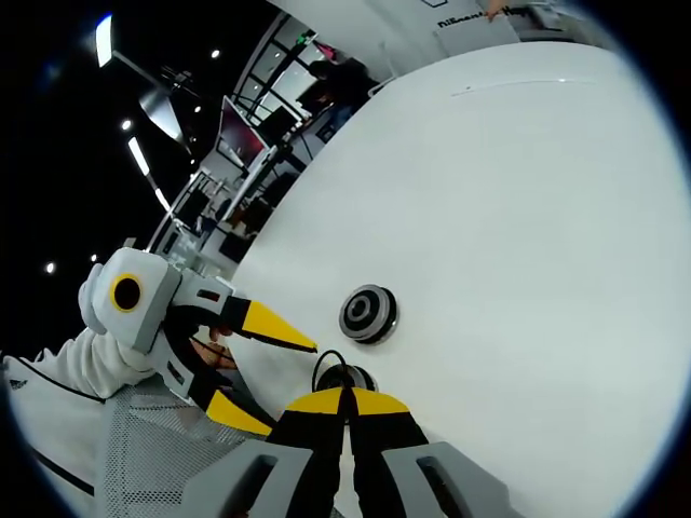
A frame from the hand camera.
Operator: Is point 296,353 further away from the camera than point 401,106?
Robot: no
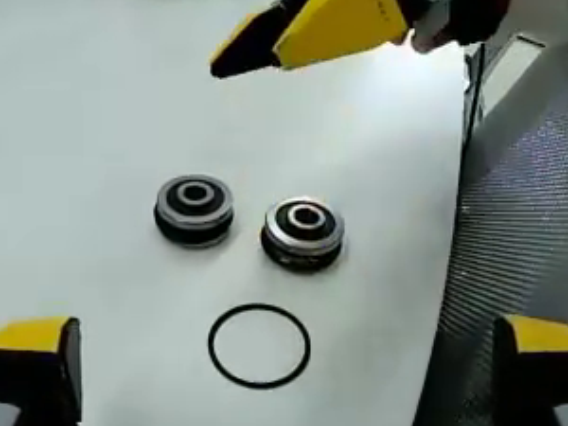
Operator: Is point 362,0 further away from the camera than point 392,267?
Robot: no
